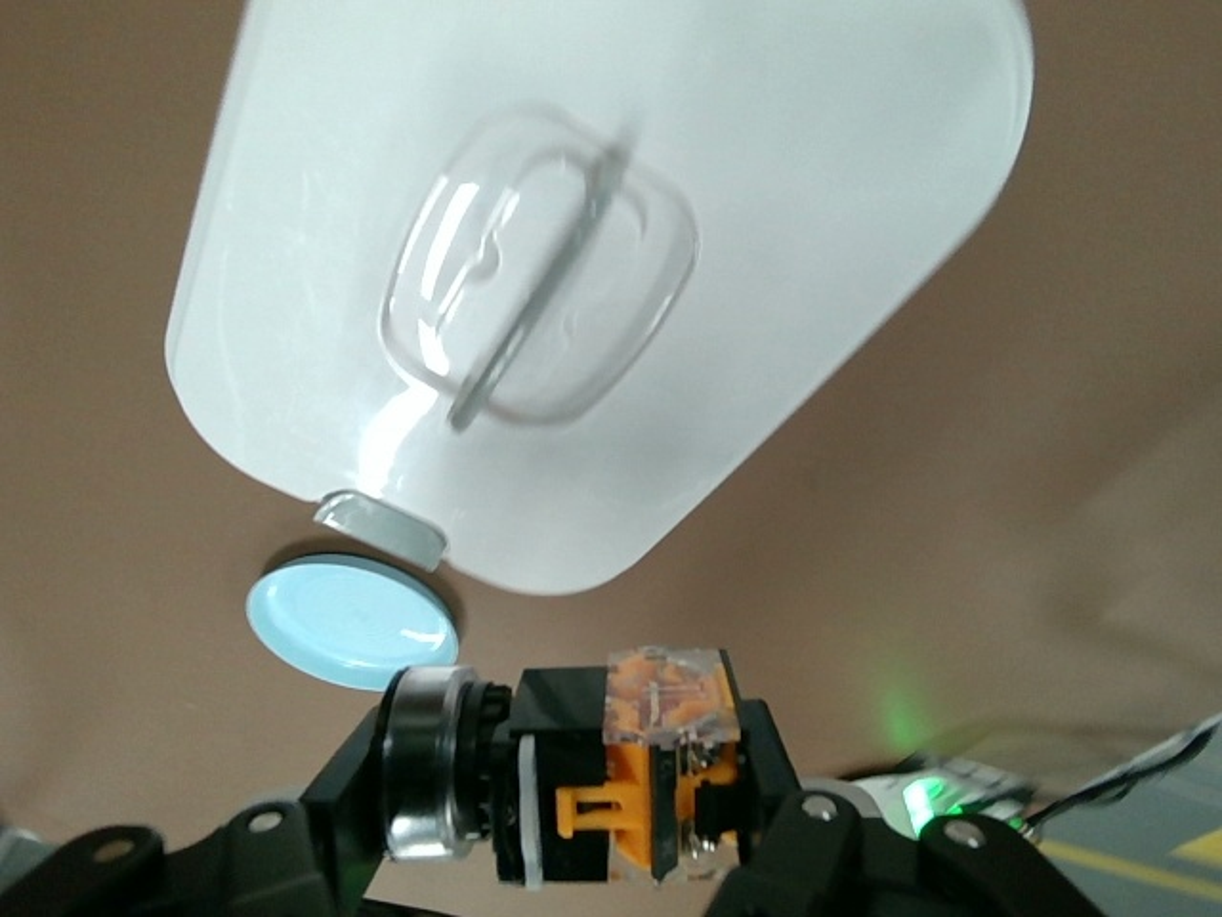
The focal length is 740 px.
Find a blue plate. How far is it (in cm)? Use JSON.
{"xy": [346, 619], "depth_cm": 67.7}
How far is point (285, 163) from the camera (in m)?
0.25
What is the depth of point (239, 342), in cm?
29.9
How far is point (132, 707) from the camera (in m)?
0.82
